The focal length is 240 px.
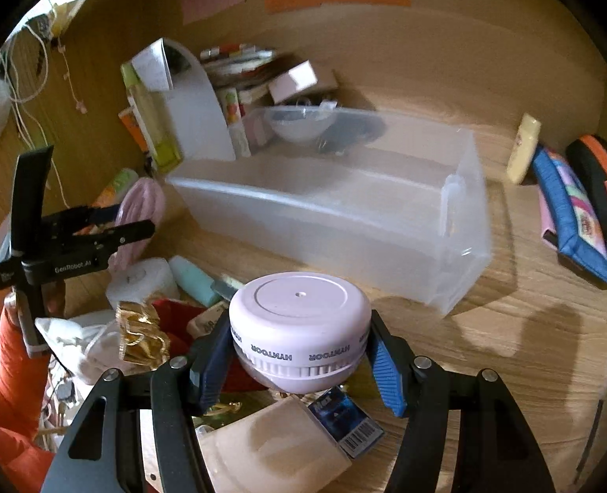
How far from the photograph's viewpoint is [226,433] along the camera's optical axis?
84 mm

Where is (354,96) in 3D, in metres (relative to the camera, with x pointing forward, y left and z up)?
(0.307, -0.076, 0.223)

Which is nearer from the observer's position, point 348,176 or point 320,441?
point 320,441

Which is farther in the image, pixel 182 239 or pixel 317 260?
pixel 182 239

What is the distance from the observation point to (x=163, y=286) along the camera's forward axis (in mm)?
166

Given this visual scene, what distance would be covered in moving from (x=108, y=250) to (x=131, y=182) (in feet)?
0.851

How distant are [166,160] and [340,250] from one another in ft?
1.172

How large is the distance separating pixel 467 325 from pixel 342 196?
0.568 ft

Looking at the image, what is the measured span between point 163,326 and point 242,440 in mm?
77

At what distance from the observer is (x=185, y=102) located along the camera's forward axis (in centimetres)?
28.3

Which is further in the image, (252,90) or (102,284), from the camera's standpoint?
(252,90)

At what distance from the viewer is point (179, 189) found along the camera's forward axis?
19.6 centimetres

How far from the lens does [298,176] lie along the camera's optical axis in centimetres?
28.2

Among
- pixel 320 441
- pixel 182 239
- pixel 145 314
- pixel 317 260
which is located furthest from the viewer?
pixel 182 239

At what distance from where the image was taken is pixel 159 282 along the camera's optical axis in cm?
16.4

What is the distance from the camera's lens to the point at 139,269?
17.5 cm

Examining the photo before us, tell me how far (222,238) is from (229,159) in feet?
0.311

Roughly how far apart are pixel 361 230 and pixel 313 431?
106 mm

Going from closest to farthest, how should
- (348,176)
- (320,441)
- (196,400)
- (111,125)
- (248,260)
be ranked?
(196,400) < (320,441) < (248,260) < (348,176) < (111,125)

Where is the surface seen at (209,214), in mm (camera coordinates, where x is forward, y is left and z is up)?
(211, 86, 30)

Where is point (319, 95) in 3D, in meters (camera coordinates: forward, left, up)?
(0.295, -0.024, 0.213)

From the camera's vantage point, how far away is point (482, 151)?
268 millimetres

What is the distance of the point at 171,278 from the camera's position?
0.177 m
